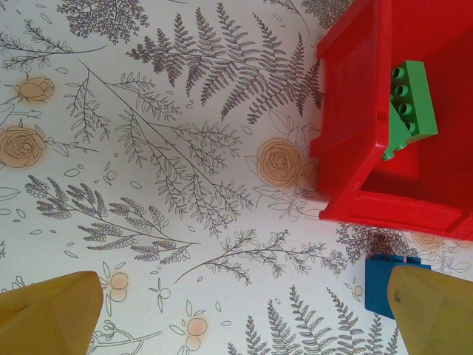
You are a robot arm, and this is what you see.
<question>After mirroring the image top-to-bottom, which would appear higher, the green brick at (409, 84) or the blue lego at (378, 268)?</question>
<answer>the blue lego</answer>
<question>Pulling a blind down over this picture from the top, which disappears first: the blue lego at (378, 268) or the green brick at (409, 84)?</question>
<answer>the green brick</answer>
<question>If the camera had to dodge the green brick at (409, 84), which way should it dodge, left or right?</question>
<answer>left</answer>
